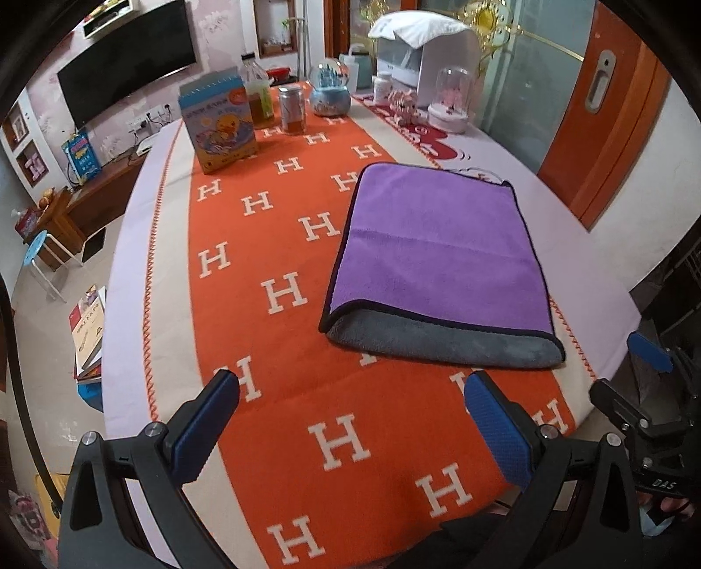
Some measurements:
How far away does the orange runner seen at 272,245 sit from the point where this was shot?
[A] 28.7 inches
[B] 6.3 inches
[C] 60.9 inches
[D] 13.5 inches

[D]

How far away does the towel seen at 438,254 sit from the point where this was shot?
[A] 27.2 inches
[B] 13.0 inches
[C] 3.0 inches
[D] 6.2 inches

[B]

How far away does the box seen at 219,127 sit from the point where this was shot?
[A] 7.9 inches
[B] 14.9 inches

[B]

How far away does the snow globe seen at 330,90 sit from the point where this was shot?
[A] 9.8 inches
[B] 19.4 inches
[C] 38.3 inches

[B]

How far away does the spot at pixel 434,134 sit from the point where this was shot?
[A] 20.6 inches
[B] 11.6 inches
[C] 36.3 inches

[A]

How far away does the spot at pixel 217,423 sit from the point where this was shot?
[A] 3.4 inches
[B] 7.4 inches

[A]

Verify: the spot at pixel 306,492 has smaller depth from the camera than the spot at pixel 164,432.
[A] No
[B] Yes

[A]

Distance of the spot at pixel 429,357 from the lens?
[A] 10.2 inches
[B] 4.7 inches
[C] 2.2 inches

[A]

